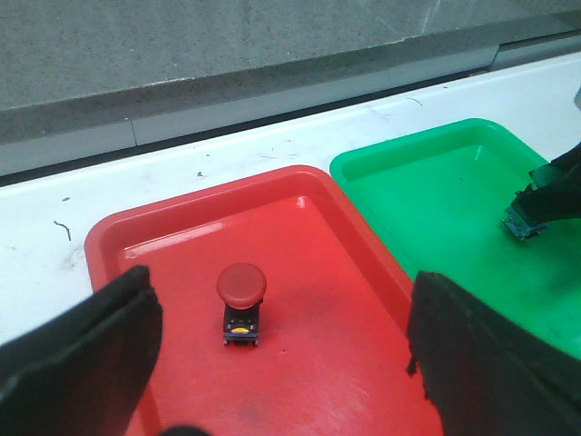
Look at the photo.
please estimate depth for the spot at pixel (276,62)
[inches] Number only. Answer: 21.5
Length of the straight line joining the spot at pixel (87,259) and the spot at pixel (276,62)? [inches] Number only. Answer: 12.2
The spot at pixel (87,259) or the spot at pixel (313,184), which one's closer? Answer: spot at pixel (87,259)
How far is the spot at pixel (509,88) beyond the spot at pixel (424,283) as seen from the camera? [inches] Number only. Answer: 24.4
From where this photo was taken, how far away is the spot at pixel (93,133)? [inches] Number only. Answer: 20.0
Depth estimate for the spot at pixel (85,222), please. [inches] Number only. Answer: 18.6
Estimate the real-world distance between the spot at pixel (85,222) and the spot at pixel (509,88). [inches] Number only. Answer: 25.7
